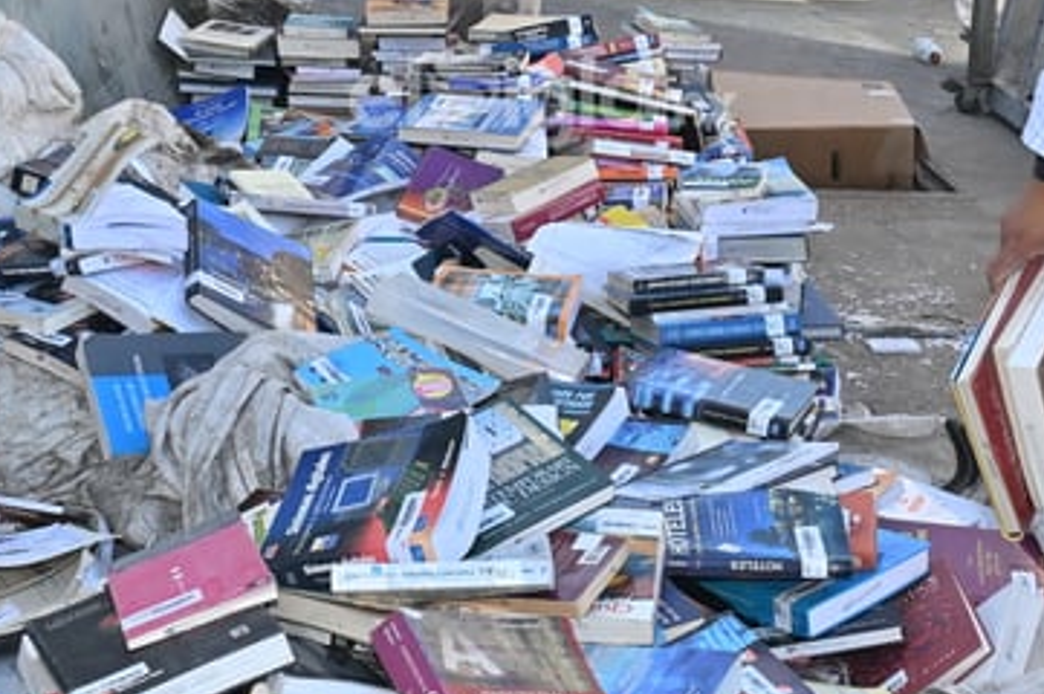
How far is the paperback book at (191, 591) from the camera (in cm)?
251.6
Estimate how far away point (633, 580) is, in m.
2.76
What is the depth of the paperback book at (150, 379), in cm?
319.5
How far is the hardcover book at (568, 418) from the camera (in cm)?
332.8
